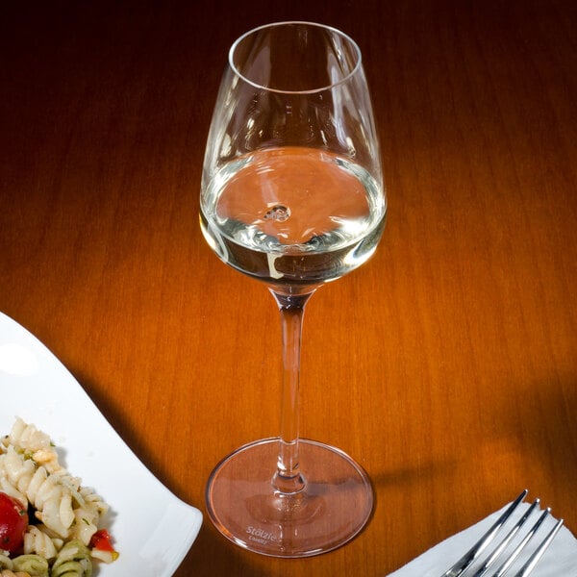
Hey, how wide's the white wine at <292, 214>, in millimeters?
73 millimeters
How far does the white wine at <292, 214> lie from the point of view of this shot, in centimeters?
65.5 centimeters
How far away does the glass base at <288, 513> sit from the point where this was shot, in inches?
29.0 inches
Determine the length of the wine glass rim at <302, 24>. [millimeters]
51 millimeters
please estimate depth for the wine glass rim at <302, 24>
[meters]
0.661 meters
